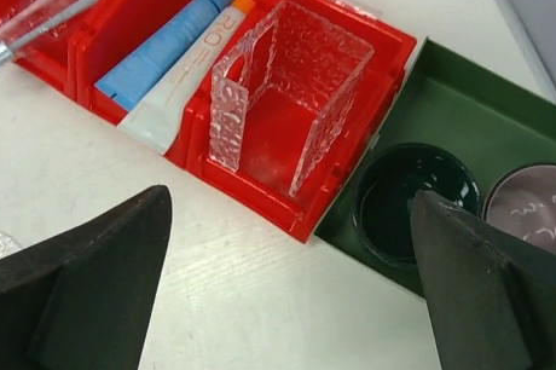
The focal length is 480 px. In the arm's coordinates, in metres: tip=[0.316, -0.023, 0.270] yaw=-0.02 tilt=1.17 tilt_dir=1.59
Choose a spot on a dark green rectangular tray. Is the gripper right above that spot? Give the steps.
Dark green rectangular tray: pixel (455, 105)
Going straight down, the gripper lands at: (323, 251)
Error right in the image ≈ 0.123 m
Error up in the image ≈ 0.128 m
Image right, in the arm's axes = (cos(yaw), sin(yaw)) = (cos(-0.02), sin(-0.02)) = (1.000, -0.020)
Image up, in the arm's axes = (-sin(yaw), cos(yaw)) = (0.020, 1.000)
Move = error right × image right + error up × image up = 0.123 × (1.000, -0.020) + 0.128 × (0.020, 1.000) = (0.126, 0.126) m
Goal = tip + move = (0.316, -0.023) + (0.126, 0.126) = (0.442, 0.103) m
Distance to move = √(0.126² + 0.126²) = 0.178 m
Lined up (within 0.02 m)? 0.178 ≥ 0.02, so no
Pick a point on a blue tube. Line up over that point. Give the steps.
Blue tube: pixel (133, 77)
Going straight down, the gripper lands at: (323, 251)
Error right in the image ≈ -0.162 m
Error up in the image ≈ 0.147 m
Image right, in the arm's axes = (cos(yaw), sin(yaw)) = (cos(-0.02), sin(-0.02)) = (1.000, -0.020)
Image up, in the arm's axes = (-sin(yaw), cos(yaw)) = (0.020, 1.000)
Move = error right × image right + error up × image up = -0.162 × (1.000, -0.020) + 0.147 × (0.020, 1.000) = (-0.159, 0.150) m
Goal = tip + move = (0.316, -0.023) + (-0.159, 0.150) = (0.157, 0.127) m
Distance to move = √((-0.159)² + 0.150²) = 0.219 m
Lined up already (within 0.02 m)? 0.219 ≥ 0.02, so no
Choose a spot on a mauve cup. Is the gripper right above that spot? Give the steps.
Mauve cup: pixel (549, 206)
Going straight down, the gripper lands at: (323, 251)
Error right in the image ≈ 0.186 m
Error up in the image ≈ 0.033 m
Image right, in the arm's axes = (cos(yaw), sin(yaw)) = (cos(-0.02), sin(-0.02)) = (1.000, -0.020)
Image up, in the arm's axes = (-sin(yaw), cos(yaw)) = (0.020, 1.000)
Move = error right × image right + error up × image up = 0.186 × (1.000, -0.020) + 0.033 × (0.020, 1.000) = (0.187, 0.029) m
Goal = tip + move = (0.316, -0.023) + (0.187, 0.029) = (0.503, 0.006) m
Distance to move = √(0.187² + 0.029²) = 0.189 m
Lined up (within 0.02 m)? 0.189 ≥ 0.02, so no
